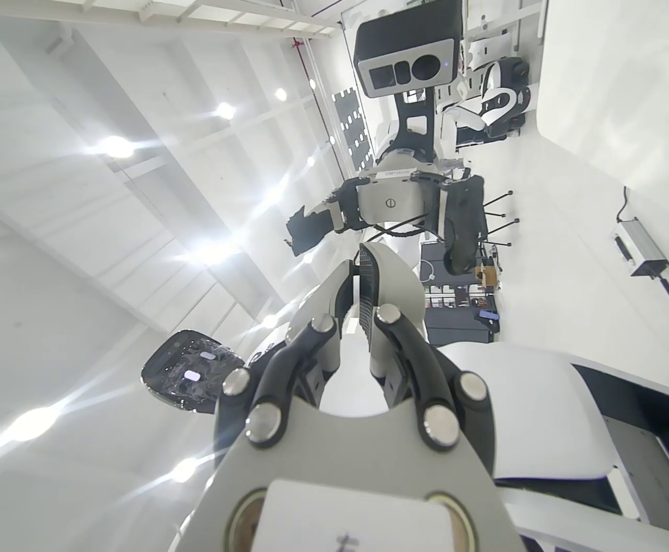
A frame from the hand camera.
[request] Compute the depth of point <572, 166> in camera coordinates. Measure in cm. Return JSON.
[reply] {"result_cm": 170.1}
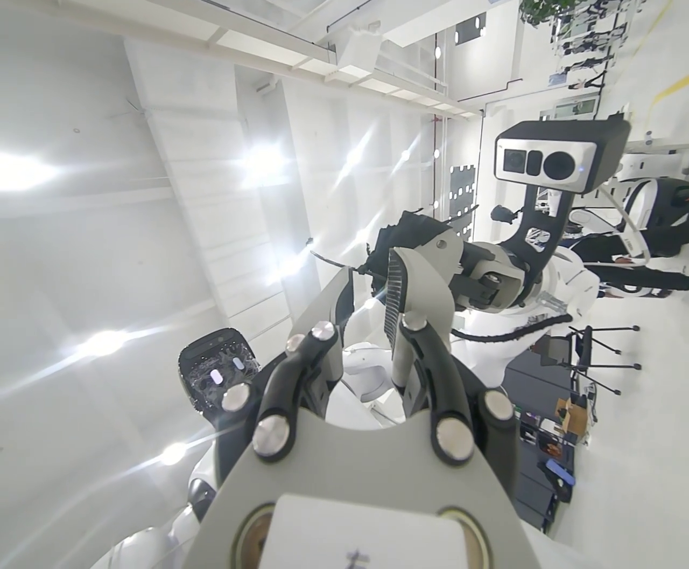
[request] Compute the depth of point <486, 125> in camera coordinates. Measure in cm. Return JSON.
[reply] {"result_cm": 591.3}
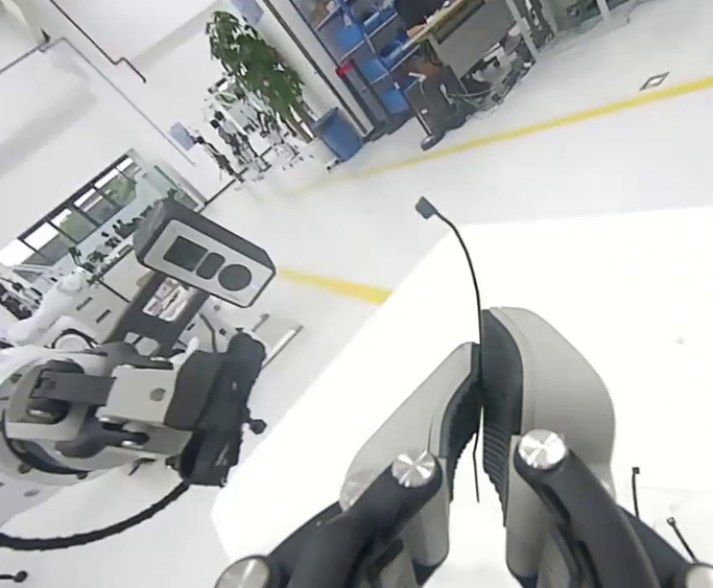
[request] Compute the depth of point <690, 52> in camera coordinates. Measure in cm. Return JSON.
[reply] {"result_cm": 214.9}
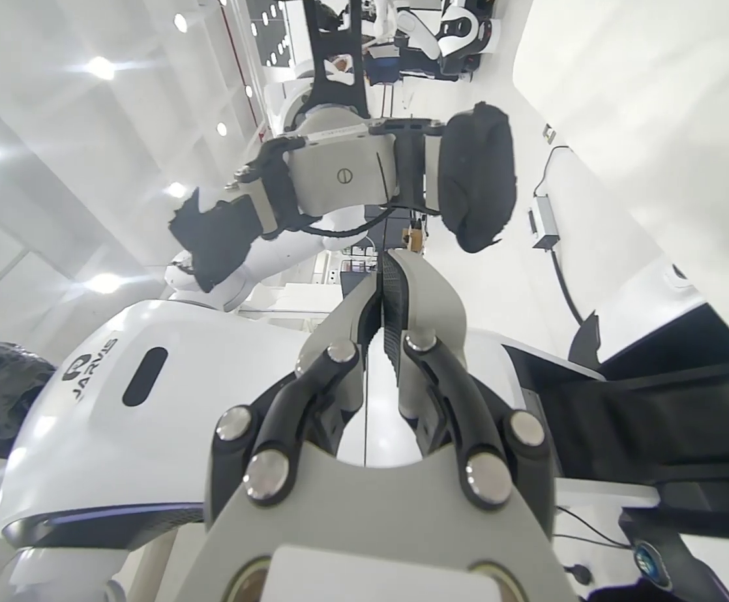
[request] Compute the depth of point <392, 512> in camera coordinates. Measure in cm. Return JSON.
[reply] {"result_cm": 5.7}
